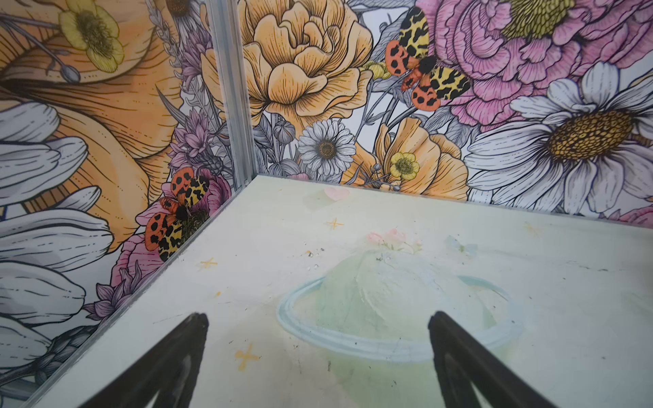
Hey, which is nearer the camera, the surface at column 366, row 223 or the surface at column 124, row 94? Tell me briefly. The closer one is the surface at column 124, row 94.
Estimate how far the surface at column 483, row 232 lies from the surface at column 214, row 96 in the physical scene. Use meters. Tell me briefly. It's about 0.52 m.
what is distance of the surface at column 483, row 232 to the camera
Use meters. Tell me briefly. Maybe 0.37 m.
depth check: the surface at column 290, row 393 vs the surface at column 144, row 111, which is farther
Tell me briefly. My answer is the surface at column 144, row 111.
